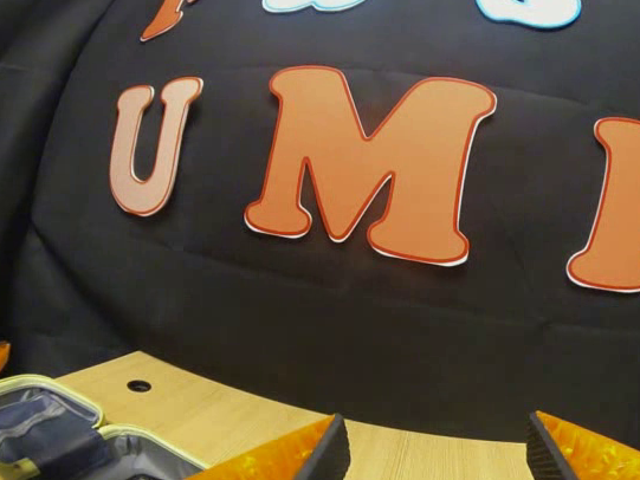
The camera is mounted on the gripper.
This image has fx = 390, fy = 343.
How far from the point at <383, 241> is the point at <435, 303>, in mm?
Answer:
126 mm
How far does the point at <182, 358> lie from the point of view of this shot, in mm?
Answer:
732 mm
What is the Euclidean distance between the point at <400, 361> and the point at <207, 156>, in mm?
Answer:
496 mm
